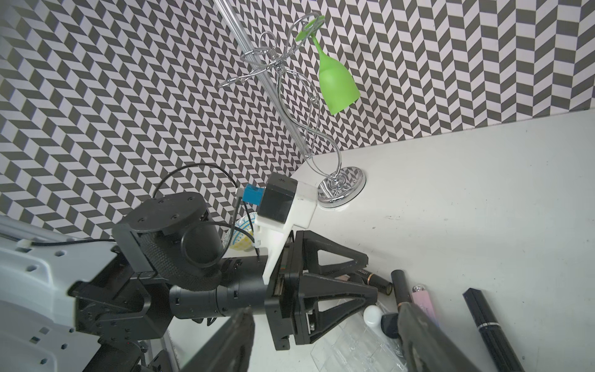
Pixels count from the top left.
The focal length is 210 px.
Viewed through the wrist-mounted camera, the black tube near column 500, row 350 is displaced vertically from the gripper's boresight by 12.5 cm down.
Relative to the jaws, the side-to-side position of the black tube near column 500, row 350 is 17.8 cm to the right.
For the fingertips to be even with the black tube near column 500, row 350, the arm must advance 5.4 cm.
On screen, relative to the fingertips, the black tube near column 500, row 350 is lower.
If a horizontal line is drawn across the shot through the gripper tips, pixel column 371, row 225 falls above it.
